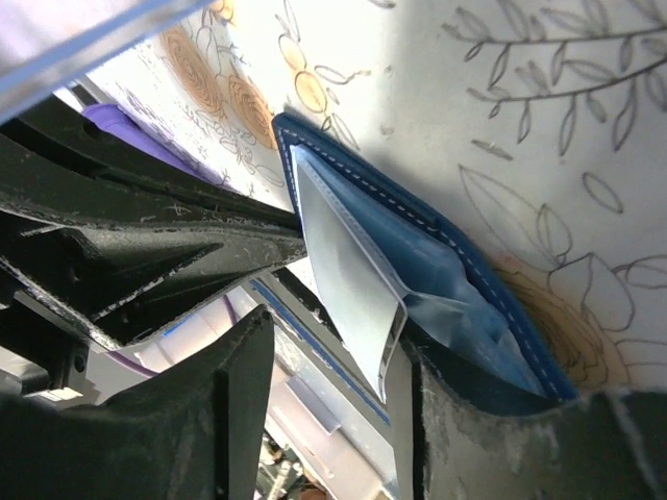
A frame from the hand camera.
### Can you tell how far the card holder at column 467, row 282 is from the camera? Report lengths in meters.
0.099

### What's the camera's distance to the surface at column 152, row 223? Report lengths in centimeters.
13.3

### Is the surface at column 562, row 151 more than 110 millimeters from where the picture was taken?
No

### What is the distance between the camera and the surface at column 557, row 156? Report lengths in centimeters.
6.8

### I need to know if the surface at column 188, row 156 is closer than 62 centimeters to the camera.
Yes

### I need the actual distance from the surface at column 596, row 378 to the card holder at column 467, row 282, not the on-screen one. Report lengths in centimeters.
3.3

